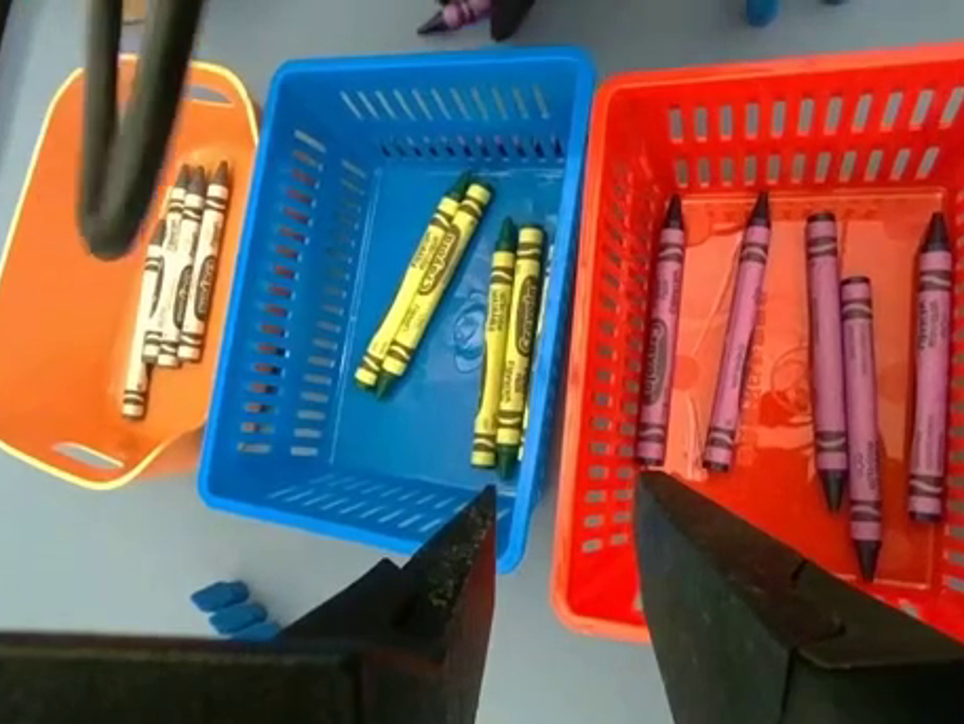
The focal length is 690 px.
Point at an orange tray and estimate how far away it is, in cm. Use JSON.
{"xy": [45, 376], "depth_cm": 28.4}
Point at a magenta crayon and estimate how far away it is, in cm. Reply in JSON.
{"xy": [720, 440], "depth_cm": 21.5}
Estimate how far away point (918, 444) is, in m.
0.196
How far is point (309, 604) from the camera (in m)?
0.269
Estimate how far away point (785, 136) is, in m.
0.196
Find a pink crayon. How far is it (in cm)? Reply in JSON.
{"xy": [855, 288], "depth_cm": 20.6}
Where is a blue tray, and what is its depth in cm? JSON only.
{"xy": [336, 463], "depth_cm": 26.8}
